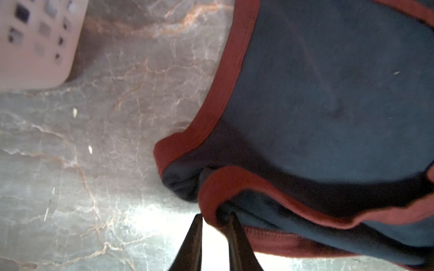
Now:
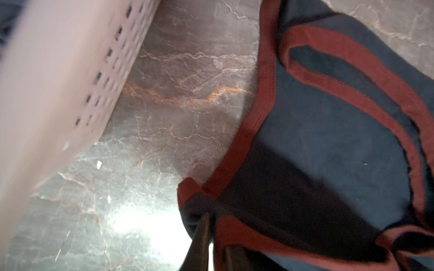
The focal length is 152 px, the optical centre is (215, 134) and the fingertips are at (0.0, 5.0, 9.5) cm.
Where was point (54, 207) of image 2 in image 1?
[35, 162]
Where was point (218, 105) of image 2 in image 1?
[196, 28]
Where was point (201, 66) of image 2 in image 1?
out of view
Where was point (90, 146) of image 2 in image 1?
[62, 93]
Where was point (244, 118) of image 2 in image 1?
[228, 37]
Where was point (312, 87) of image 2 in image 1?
out of view
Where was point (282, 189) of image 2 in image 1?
[288, 116]
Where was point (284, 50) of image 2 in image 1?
out of view
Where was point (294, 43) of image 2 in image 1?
out of view
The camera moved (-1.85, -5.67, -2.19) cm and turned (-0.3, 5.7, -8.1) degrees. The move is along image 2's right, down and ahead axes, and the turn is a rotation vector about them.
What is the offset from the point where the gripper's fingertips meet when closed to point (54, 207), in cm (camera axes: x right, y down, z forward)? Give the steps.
In image 1: (35, 162)
Lens distortion: small
With the camera's turn undone = (35, 162) rotated by (0.3, -5.7, 8.1) degrees = (-9, 135)
Disparity in y = 135 - 207 = -72 px
Pixels from centre = 135 - 134 = 1 px
Depth = (focal length × move down - pixels from centre × move ahead) / disparity = (152 × (-5.67) - 1 × (-2.19)) / (-72) = (-861.84 - (-2.19)) / (-72) = -859.65 / (-72) = 11.9 cm
Right of the camera ≈ -12.7 cm
Down from the camera ≈ 5.4 cm
From the fingertips = (right, down, depth) - fingertips = (-12.7, 5.4, 11.9) - (0.0, 5.0, 9.5) = (-12.7, 0.4, 2.4) cm
Between the fingers? no
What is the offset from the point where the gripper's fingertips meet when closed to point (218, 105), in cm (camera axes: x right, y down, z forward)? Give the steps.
In image 1: (196, 28)
Lens distortion: small
With the camera's turn undone = (196, 28) rotated by (0.3, -5.7, 8.1) degrees = (196, 23)
Disparity in y = 23 - 105 = -82 px
Pixels from centre = 23 - 134 = -111 px
Depth = (focal length × move down - pixels from centre × move ahead) / disparity = (152 × (-5.67) - (-111) × (-2.19)) / (-82) = (-861.84 - 243.09) / (-82) = -1104.93 / (-82) = 13.5 cm
Right of the camera ≈ 0.3 cm
Down from the camera ≈ -2.3 cm
From the fingertips = (right, down, depth) - fingertips = (0.3, -2.3, 13.5) - (0.0, 5.0, 9.5) = (0.3, -7.3, 4.0) cm
Between the fingers? no
